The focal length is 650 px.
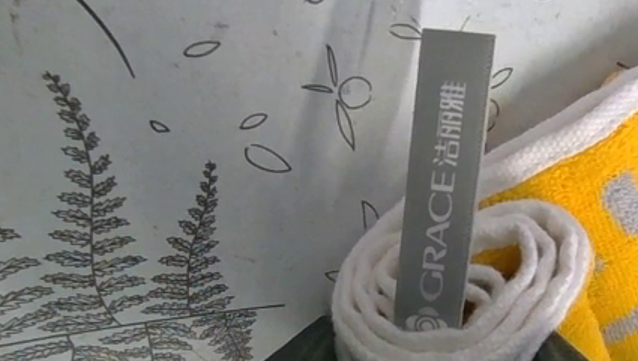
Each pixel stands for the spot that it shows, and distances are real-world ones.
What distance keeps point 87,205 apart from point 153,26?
0.104 feet

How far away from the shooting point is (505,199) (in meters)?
0.138

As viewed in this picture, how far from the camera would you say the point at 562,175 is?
13.7cm

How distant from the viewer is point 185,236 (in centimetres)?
12.5

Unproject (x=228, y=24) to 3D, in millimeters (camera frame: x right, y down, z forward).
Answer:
(-14, -25, 112)

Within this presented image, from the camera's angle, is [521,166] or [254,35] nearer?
[254,35]

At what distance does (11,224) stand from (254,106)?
4.3 centimetres

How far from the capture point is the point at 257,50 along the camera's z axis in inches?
4.55

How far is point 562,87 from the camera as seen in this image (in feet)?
0.479

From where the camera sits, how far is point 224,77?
0.380ft

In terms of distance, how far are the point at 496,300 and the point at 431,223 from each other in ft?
0.066

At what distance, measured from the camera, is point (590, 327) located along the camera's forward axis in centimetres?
14.3

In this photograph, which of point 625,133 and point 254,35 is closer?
point 254,35

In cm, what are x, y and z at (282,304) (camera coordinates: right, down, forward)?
(-0.7, 2.7, 14.1)

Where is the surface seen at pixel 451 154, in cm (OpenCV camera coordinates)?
(2.6, -0.5, 12.3)

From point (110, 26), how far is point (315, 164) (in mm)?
43

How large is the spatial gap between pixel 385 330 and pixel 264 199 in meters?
0.034

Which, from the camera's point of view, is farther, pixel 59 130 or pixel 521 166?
pixel 521 166

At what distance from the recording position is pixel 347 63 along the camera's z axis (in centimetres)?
12.3

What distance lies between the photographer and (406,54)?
0.127m

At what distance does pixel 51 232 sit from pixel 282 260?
4.2 cm
